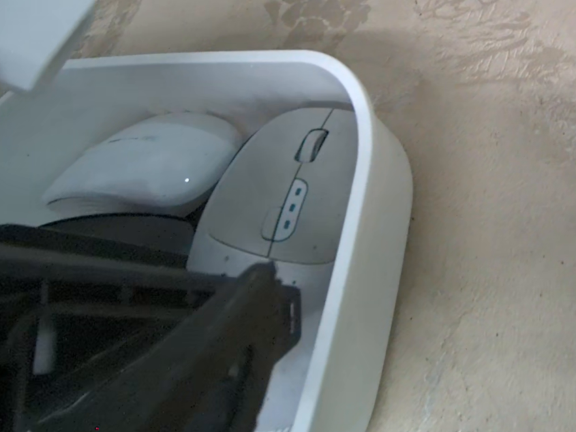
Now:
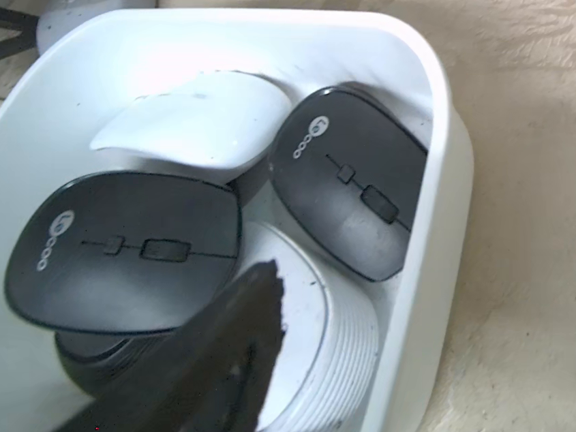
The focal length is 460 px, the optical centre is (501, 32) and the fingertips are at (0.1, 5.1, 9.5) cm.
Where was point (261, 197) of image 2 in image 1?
[214, 225]
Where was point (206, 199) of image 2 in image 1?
[163, 231]
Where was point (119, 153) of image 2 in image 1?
[74, 202]
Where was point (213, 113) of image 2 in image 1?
[164, 152]
